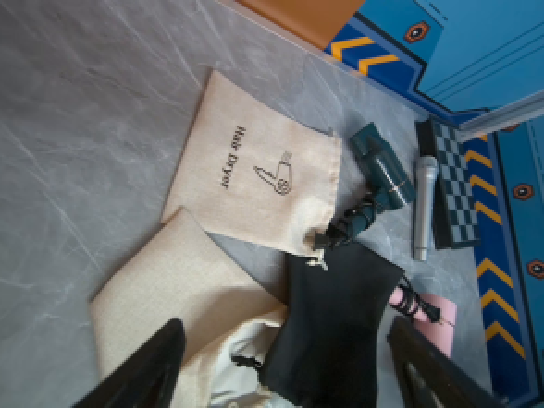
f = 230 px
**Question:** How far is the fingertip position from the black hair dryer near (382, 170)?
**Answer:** 38.6 centimeters

